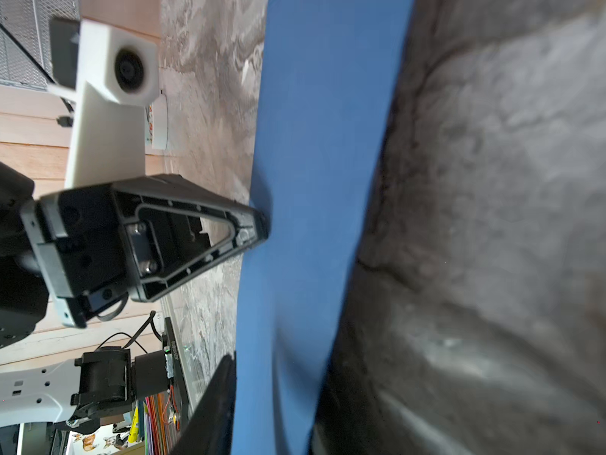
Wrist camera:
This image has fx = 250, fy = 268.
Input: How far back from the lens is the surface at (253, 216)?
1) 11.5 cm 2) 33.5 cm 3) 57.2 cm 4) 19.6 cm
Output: 1) 11.5 cm
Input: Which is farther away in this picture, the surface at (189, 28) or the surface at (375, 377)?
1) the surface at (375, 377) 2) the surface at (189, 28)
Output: 2) the surface at (189, 28)
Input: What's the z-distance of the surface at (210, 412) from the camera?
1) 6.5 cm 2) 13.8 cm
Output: 1) 6.5 cm
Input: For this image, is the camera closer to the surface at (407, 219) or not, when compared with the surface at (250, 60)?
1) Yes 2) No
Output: 1) Yes
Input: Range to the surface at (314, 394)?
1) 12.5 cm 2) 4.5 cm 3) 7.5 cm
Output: 3) 7.5 cm
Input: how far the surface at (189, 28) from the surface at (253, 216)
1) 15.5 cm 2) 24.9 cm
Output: 2) 24.9 cm
